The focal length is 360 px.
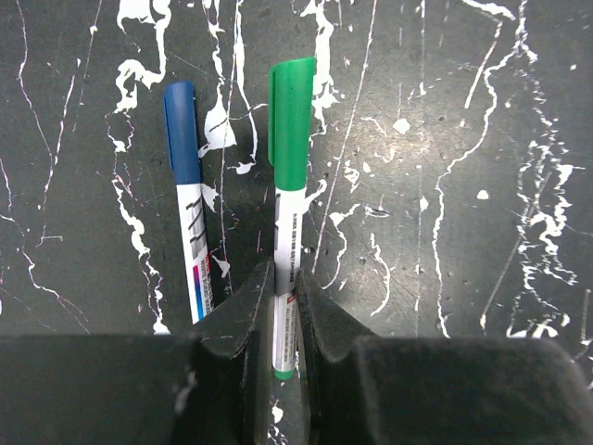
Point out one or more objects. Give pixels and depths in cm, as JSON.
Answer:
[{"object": "blue cap", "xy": [182, 139], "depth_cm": 15.2}, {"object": "pen", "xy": [285, 236], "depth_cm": 12.5}, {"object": "green cap", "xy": [291, 116], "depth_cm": 10.1}]

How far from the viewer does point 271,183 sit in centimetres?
16.4

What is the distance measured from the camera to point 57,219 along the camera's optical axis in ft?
0.554

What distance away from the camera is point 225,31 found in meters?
0.152

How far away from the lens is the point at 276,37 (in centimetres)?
15.2

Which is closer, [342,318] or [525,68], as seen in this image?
[342,318]

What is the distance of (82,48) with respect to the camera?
15.5 cm

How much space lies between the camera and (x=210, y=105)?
0.158m

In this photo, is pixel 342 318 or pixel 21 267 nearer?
pixel 342 318

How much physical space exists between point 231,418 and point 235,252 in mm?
112

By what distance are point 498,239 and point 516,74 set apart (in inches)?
2.83

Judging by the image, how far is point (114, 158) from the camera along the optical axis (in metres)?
0.163

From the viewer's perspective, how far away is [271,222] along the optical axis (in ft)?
0.548

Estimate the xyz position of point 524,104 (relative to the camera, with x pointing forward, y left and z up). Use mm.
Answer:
(155, -101, 52)

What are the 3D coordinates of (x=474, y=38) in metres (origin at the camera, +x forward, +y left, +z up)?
(0.151, -0.077, 0.078)

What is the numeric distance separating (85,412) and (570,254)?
20.1cm

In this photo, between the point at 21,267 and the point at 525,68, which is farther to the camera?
the point at 21,267

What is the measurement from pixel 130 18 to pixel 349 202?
123 millimetres
